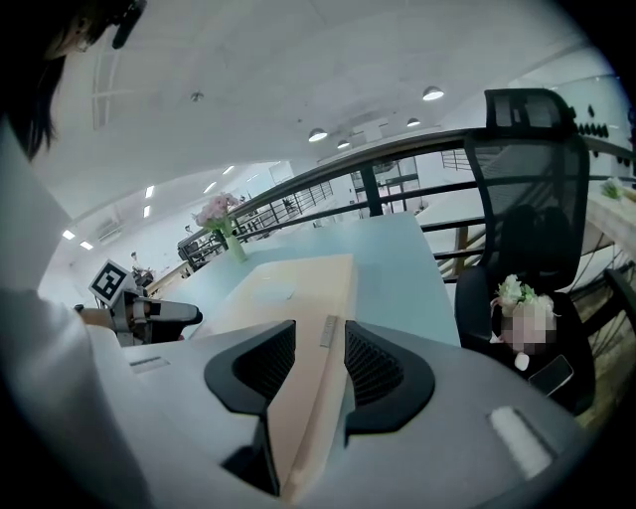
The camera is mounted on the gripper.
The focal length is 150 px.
Compare the surface at [424, 259] with the surface at [432, 135]: which one is closer to the camera? Answer in a sentence. Of the surface at [424, 259] and the surface at [432, 135], the one in front from the camera's view is the surface at [424, 259].
Next: the surface at [352, 373] or the surface at [329, 354], which is closer to the camera? Answer in a sentence. In the comparison between the surface at [352, 373] and the surface at [329, 354], the closer to the camera is the surface at [352, 373].
Check whether the distance from the camera to the surface at [308, 327] exceeds 0.081 m. Yes
